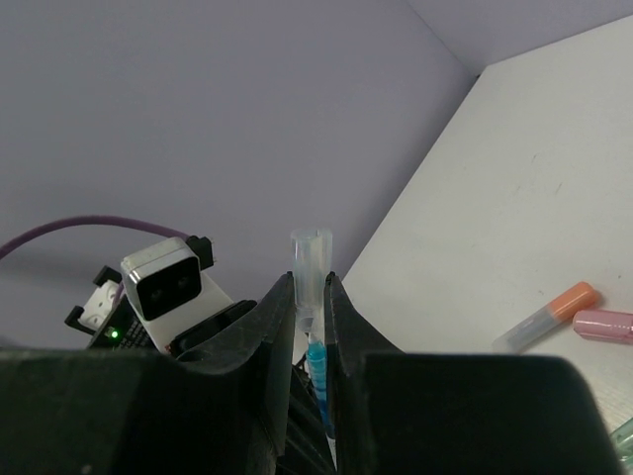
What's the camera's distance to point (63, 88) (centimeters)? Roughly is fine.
64 centimeters
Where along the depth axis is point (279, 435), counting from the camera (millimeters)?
98 millimeters
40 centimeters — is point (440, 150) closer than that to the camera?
No
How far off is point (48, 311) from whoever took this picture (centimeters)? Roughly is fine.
66 centimeters
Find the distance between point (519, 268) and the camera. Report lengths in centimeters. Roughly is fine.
47 centimeters
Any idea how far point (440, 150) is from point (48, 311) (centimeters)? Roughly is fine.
80 centimeters
